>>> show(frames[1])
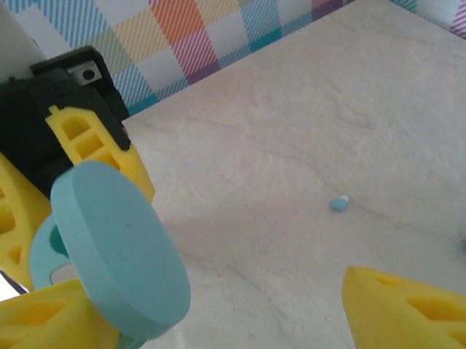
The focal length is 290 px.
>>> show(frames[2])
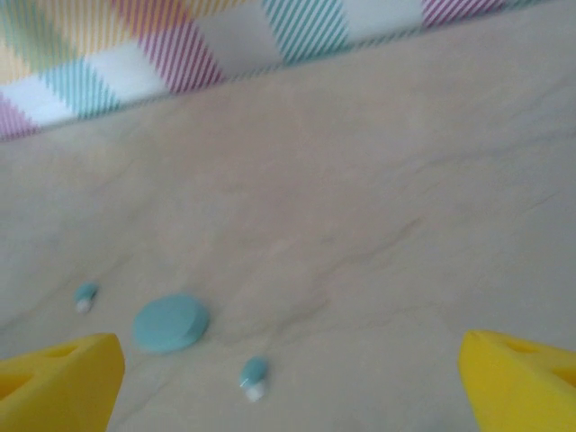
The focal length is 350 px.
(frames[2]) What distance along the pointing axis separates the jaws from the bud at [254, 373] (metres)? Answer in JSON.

{"value_m": 0.108}

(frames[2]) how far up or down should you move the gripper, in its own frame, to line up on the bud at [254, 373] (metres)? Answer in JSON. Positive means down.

{"down_m": 0.137}

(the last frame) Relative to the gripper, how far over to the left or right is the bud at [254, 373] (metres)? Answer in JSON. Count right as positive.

{"right_m": -0.023}

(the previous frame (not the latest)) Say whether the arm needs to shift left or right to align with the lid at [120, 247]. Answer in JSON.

{"value": "left"}

